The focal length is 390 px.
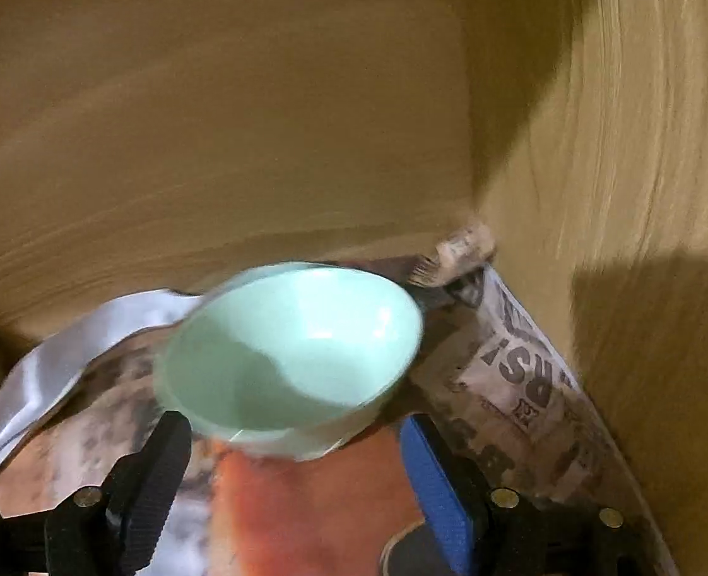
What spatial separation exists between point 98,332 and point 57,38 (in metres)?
0.222

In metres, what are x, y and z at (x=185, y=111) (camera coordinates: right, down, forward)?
(-0.095, -0.107, 0.198)

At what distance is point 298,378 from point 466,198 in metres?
0.171

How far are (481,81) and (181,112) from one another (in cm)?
17.7

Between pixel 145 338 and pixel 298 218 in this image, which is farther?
pixel 145 338

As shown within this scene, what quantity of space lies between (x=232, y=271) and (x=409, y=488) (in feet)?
0.617

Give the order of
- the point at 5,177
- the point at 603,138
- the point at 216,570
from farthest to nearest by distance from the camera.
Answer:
1. the point at 5,177
2. the point at 216,570
3. the point at 603,138

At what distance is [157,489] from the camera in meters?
0.072

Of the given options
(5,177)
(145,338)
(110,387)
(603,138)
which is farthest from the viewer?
(145,338)

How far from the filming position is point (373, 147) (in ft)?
0.777

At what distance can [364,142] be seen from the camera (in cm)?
23.4

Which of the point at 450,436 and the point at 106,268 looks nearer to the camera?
the point at 450,436

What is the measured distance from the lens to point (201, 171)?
0.223 meters

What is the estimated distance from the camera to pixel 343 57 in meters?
0.199

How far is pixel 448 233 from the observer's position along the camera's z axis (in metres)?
0.284

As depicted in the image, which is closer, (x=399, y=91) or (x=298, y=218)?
(x=399, y=91)

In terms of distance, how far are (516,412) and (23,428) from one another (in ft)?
1.145

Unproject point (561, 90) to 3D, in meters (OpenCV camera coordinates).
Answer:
(0.092, -0.086, 0.136)

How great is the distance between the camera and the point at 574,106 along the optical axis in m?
0.132

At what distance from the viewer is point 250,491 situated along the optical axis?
0.182 meters

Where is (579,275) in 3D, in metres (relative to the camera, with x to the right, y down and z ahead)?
(0.108, -0.008, 0.163)

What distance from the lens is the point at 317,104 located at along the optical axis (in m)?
0.214

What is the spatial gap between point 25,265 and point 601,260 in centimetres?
36.6
